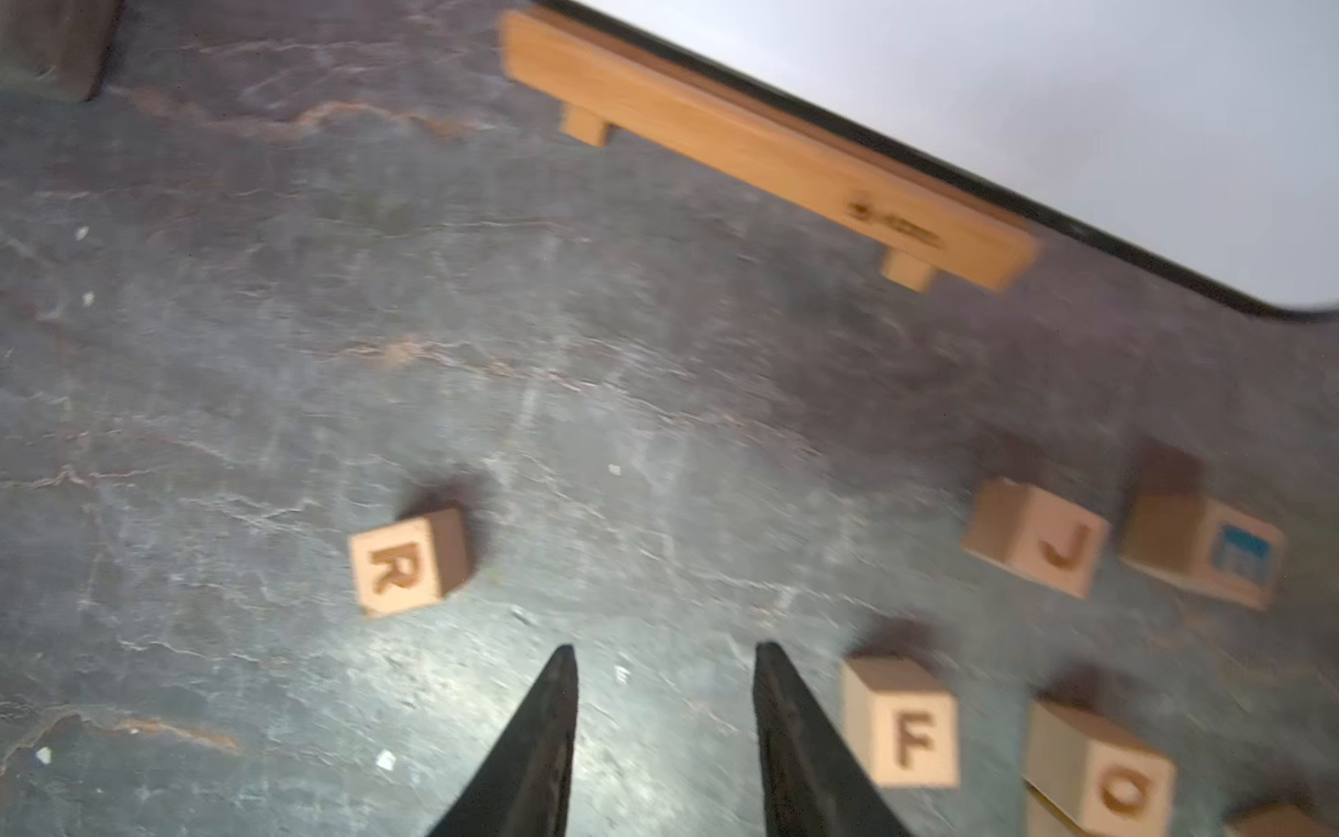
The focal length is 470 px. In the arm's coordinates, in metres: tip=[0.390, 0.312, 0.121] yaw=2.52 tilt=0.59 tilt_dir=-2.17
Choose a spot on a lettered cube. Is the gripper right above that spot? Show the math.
Lettered cube: pixel (899, 713)
Where the gripper would land: (667, 569)
Gap right in the image ≈ 0.084 m
Gap up in the image ≈ -0.041 m
Image right, in the arm's axes = (cos(yaw), sin(yaw)) = (cos(2.52), sin(2.52)) = (-0.813, 0.582)
Image up, in the arm's axes = (-sin(yaw), cos(yaw)) = (-0.582, -0.813)
Move = gap right · image right + gap up · image up = 0.084 · (-0.813, 0.582) + (-0.041) · (-0.582, -0.813) = (-0.044, 0.082) m
Goal = tip + move = (0.390, 0.312) + (-0.044, 0.082) = (0.346, 0.394) m
Length of the move = √((-0.044)² + 0.082²) = 0.093 m
Lined up (within 0.02 m)? 0.093 ≥ 0.02, so no
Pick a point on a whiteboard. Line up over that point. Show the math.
Whiteboard: pixel (1155, 117)
Where the gripper would land: (667, 569)
Gap right in the image ≈ 0.136 m
Gap up in the image ≈ 0.131 m
Image right, in the arm's axes = (cos(yaw), sin(yaw)) = (cos(2.52), sin(2.52)) = (-0.813, 0.582)
Image up, in the arm's axes = (-sin(yaw), cos(yaw)) = (-0.582, -0.813)
Move = gap right · image right + gap up · image up = 0.136 · (-0.813, 0.582) + 0.131 · (-0.582, -0.813) = (-0.187, -0.027) m
Goal = tip + move = (0.390, 0.312) + (-0.187, -0.027) = (0.203, 0.285) m
Length of the move = √((-0.187)² + (-0.027)²) = 0.189 m
Lined up before the move (within 0.02 m)? 0.189 ≥ 0.02, so no
